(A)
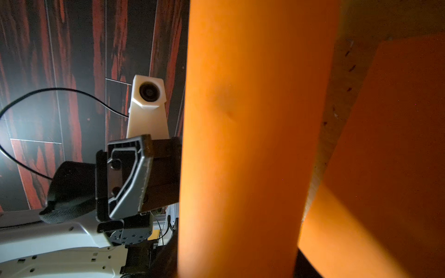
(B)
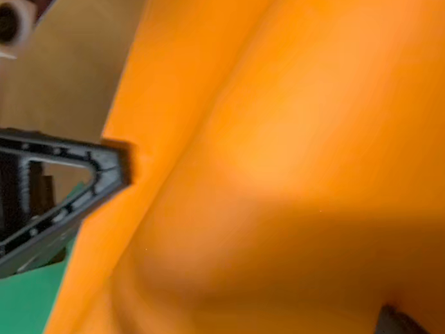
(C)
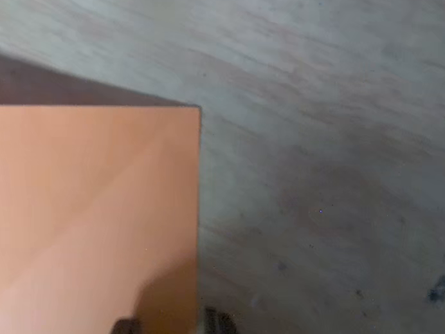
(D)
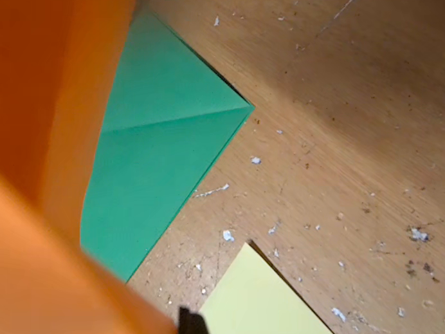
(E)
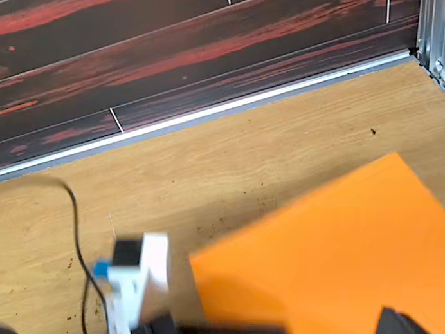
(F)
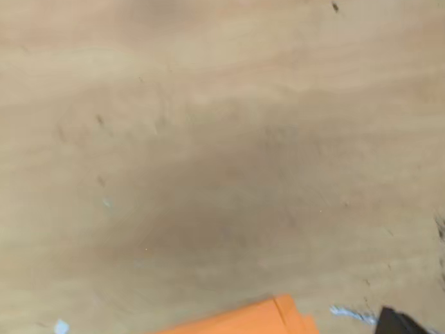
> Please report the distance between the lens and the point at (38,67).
33.5 cm.
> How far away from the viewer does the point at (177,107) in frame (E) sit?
71.3 cm.
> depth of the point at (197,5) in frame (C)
10.0 cm.
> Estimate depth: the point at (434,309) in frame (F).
27.8 cm.
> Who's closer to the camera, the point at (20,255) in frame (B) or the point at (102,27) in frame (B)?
The point at (20,255) in frame (B).
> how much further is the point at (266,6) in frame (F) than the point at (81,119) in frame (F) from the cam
6.5 cm.
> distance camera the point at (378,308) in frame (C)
10.7 cm.
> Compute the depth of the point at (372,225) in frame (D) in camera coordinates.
26.7 cm.
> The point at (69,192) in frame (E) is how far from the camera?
64.2 cm.
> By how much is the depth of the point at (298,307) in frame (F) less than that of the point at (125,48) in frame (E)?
34.6 cm.
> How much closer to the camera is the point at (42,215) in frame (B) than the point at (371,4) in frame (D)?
8.5 cm.
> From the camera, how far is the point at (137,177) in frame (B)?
18.5 cm.
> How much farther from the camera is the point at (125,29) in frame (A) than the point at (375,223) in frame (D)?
17.0 cm.
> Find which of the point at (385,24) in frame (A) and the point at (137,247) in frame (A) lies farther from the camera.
The point at (137,247) in frame (A).
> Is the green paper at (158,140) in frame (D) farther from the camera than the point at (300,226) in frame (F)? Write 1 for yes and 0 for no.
1
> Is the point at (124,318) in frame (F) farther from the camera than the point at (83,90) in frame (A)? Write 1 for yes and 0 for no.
0
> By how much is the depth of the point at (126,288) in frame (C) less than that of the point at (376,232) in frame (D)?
16.8 cm.
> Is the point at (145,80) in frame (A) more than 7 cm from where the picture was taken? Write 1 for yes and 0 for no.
1
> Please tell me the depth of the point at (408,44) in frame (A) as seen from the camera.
8.0 cm.
